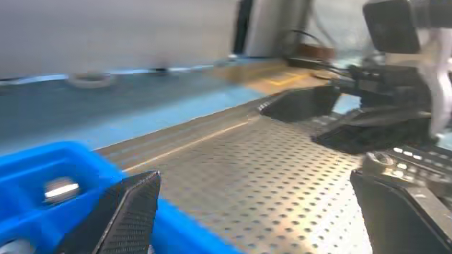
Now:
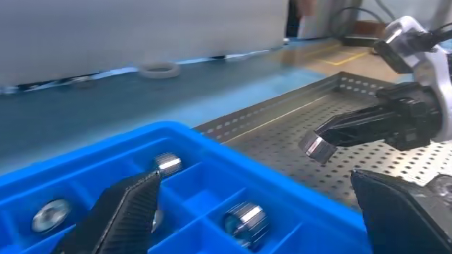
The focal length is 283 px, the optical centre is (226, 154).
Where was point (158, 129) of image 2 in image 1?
[55, 151]
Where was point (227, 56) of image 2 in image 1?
[168, 69]
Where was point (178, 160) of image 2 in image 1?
[75, 186]
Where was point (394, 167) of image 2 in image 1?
[309, 193]
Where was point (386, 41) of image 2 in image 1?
moved
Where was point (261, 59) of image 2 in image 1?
[204, 74]
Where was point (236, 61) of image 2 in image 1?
[177, 75]
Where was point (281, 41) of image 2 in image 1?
[226, 57]
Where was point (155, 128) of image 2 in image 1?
[51, 149]
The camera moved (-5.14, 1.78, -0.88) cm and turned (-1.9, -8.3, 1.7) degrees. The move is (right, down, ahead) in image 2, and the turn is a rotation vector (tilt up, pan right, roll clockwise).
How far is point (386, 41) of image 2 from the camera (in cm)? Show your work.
In image 1: it moved, so can't triangulate
Depth by eye ≈ 25.9 cm
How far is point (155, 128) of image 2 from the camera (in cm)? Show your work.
In image 1: (51, 149)
Lens distortion: small
Without the rotation = (51, 149) rotated by (1.9, 8.3, -1.7) degrees = (103, 145)
Parallax in x = 103 - 155 = -52 px
Pixels from centre = 103 - 226 = -123 px
Depth = (focal length · move right - pixels from centre · move ahead) / parallax = (283 · (-5.14) - (-123) · (-0.88)) / (-52) = (-1454.62 - 108.24) / (-52) = -1562.86 / (-52) = 30.1 cm
